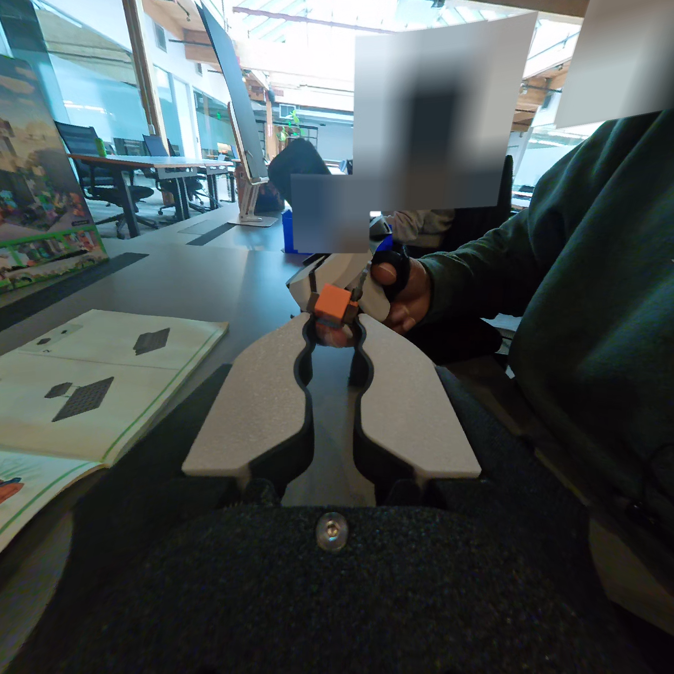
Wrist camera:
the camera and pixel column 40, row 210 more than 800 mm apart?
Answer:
no
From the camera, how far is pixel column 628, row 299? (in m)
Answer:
0.209 m from the camera.
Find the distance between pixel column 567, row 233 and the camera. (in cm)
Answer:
That's 28.9 cm.
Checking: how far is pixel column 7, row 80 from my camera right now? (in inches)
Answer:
Around 14.5 in.
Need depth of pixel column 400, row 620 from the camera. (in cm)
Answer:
Around 4.0 cm.
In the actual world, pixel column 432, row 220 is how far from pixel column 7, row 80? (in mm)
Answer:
It comes to 1029 mm.
